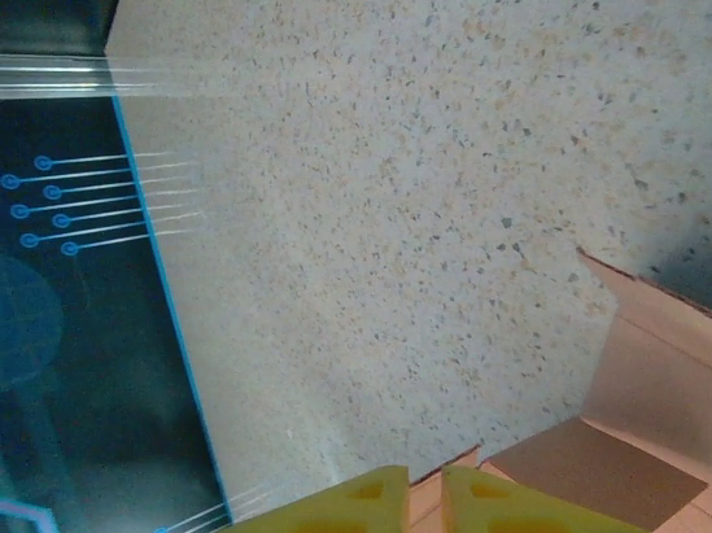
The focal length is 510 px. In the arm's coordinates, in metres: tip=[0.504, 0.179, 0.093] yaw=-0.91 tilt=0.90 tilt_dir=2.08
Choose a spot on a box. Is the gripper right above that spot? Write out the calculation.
Box: pixel (695, 444)
Where the gripper would land: (639, 368)
Gap right in the image ≈ 0.019 m
Gap up in the image ≈ -0.013 m
Image right, in the arm's axes = (cos(yaw), sin(yaw)) = (cos(-0.91), sin(-0.91)) = (0.614, -0.790)
Image up, in the arm's axes = (-sin(yaw), cos(yaw)) = (0.790, 0.614)
Move = gap right × image right + gap up × image up = 0.019 × (0.614, -0.790) + (-0.013) × (0.790, 0.614) = (0.001, -0.023) m
New position = tip + move = (0.504, 0.179) + (0.001, -0.023) = (0.505, 0.156) m
Length of the move = √(0.001² + (-0.023)²) = 0.023 m
Lined up (within 0.02 m)? 0.023 ≥ 0.02, so no
